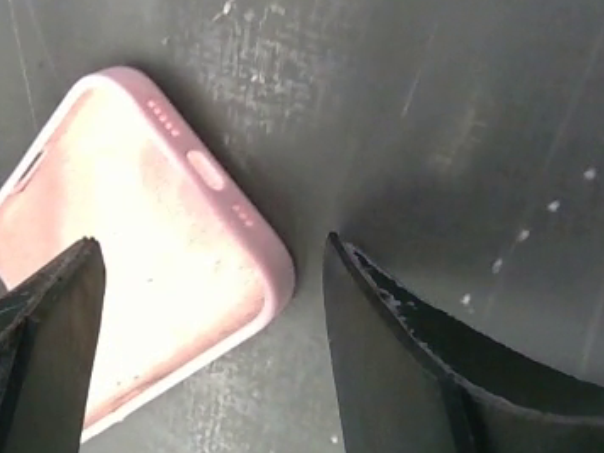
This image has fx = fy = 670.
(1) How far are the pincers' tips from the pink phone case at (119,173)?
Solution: Approximately 4.7 centimeters.
